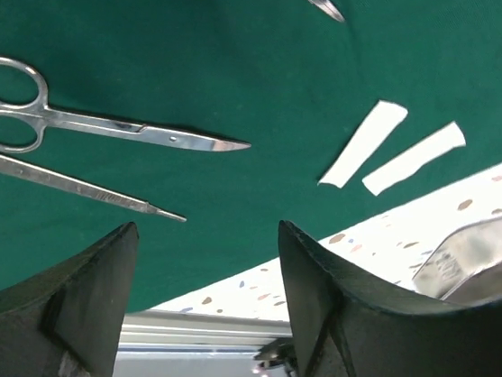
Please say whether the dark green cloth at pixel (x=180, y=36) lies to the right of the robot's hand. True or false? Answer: False
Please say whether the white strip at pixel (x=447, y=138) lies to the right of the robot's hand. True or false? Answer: True
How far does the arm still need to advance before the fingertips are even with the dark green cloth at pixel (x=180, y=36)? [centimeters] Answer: 5.8
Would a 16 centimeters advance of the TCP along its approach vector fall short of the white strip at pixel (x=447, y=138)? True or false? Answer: False
